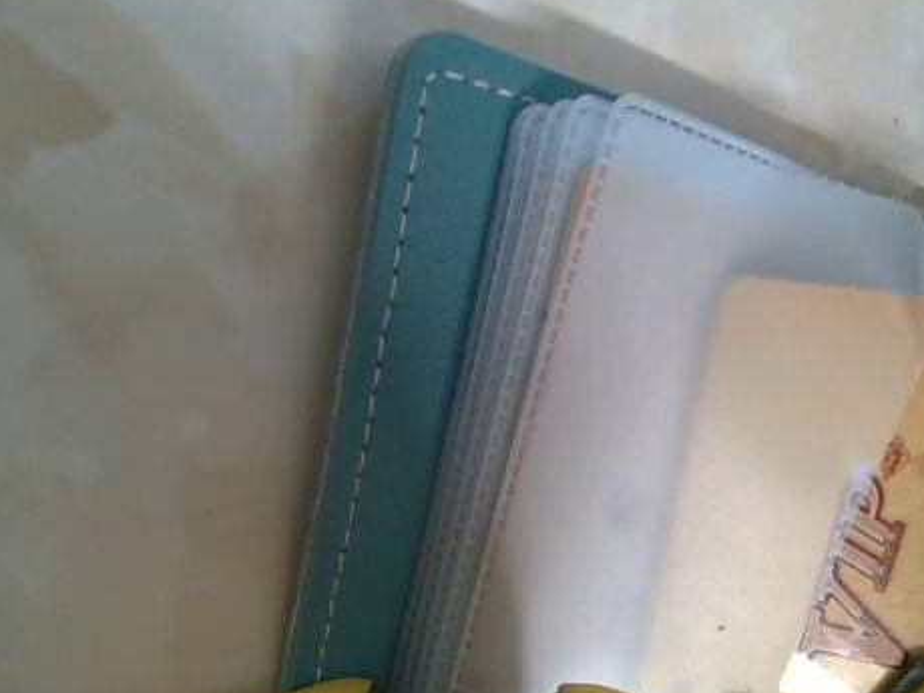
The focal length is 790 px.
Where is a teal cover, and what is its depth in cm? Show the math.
Position in the image: (360, 402)
Endpoints: (283, 643), (511, 55)
Apparent span = sqrt((511 - 283)^2 + (643 - 55)^2) = 631 px
Actual span ≈ 6.6 cm
Depth = focal length * actual span / apparent span = 790 * 6.6 / 631 = 8.3 cm
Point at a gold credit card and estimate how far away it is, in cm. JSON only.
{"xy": [836, 485], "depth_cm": 10.8}
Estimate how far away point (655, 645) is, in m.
0.103
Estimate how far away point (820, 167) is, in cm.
11.4
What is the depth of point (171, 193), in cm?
6.9
